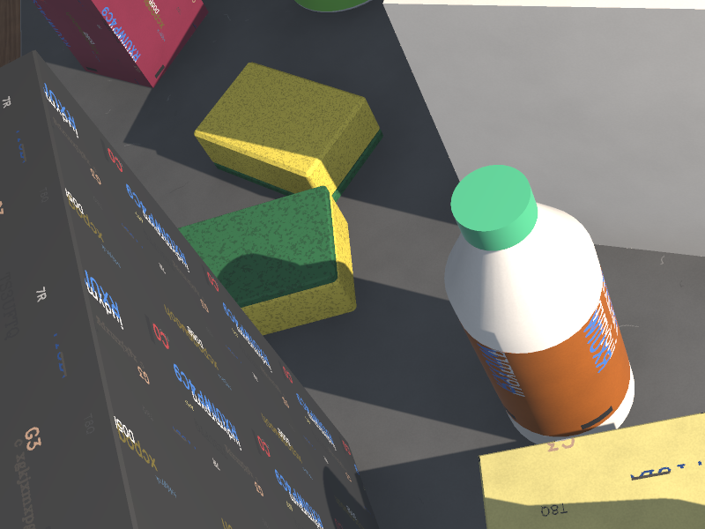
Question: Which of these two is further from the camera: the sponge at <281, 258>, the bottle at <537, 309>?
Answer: The sponge.

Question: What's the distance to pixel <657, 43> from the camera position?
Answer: Approximately 446 mm.

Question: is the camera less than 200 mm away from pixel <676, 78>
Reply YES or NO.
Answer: NO.

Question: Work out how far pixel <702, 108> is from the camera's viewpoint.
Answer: Approximately 469 mm.

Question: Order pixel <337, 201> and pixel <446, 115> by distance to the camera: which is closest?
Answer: Pixel <446, 115>.

